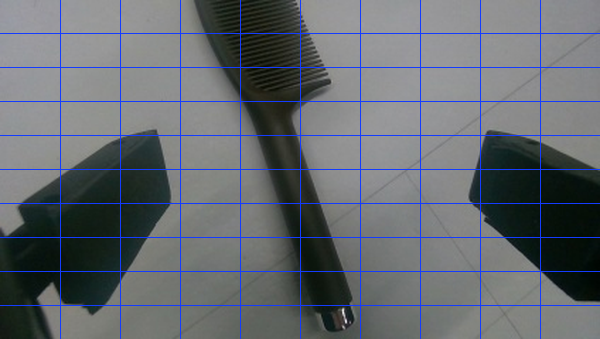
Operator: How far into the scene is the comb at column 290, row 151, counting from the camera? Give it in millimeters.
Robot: 147 millimetres
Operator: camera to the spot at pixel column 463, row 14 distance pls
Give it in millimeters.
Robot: 172 millimetres
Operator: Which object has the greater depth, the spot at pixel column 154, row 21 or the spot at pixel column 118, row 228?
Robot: The spot at pixel column 154, row 21
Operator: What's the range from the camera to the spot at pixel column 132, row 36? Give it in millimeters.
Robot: 155 millimetres
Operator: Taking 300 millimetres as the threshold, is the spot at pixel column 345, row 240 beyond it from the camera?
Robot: No
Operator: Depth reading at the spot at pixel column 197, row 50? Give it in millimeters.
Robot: 158 millimetres
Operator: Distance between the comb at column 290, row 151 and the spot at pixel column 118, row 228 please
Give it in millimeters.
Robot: 90 millimetres
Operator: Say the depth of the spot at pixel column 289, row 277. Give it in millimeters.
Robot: 153 millimetres
